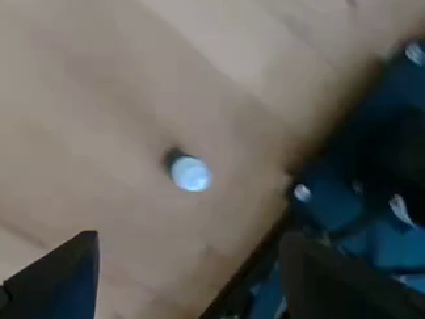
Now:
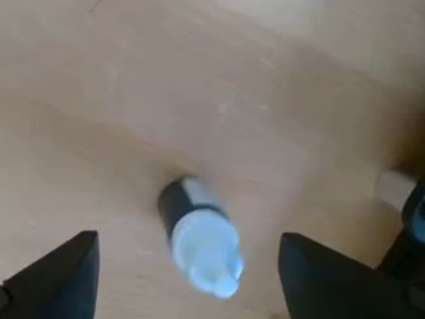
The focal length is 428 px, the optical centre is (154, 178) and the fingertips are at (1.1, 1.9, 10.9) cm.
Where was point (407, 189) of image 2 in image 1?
[289, 182]
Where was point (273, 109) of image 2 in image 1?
[231, 126]
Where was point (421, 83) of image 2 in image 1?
[306, 129]
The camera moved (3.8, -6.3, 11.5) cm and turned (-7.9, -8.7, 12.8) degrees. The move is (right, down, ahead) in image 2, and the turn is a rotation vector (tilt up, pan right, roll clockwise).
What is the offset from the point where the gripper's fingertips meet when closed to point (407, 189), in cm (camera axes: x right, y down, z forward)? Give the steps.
Same point in image 1: (289, 182)
Lens distortion: small
Corrected for the turn = (289, 182) rotated by (7.9, 8.7, -12.8) degrees = (357, 81)
Parallax in y = 81 - 189 = -108 px
Pixels from centre = 81 - 178 = -97 px
Depth = (focal length * move down - pixels from centre * move ahead) / parallax = (428 * (-6.3) - (-97) * 11.5) / (-108) = (-2696.4 - (-1115.5)) / (-108) = -1580.9 / (-108) = 14.6 cm
Right of the camera = (x - centre x) * depth / focal length = (407 - 154) * 14.6 / 428 = 8.6 cm
Down from the camera = (y - centre y) * depth / focal length = (189 - 178) * 14.6 / 428 = 0.4 cm
Offset = (right, down, depth) - fingertips = (8.6, 0.4, 14.6) - (1.1, 1.9, 10.9) = (7.5, -1.5, 3.7) cm
Between the fingers? no
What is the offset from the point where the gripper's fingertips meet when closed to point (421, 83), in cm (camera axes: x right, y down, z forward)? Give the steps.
Same point in image 1: (306, 129)
Lens distortion: small
Corrected for the turn = (306, 129) rotated by (7.9, 8.7, -12.8) degrees = (366, 19)
Parallax in y = 19 - 83 = -64 px
Pixels from centre = 19 - 178 = -159 px
Depth = (focal length * move down - pixels from centre * move ahead) / parallax = (428 * (-6.3) - (-159) * 11.5) / (-64) = (-2696.4 - (-1828.5)) / (-64) = -867.9 / (-64) = 13.6 cm
Right of the camera = (x - centre x) * depth / focal length = (421 - 154) * 13.6 / 428 = 8.5 cm
Down from the camera = (y - centre y) * depth / focal length = (83 - 178) * 13.6 / 428 = -3.0 cm
Offset = (right, down, depth) - fingertips = (8.5, -3.0, 13.6) - (1.1, 1.9, 10.9) = (7.4, -4.9, 2.7) cm
Between the fingers? no
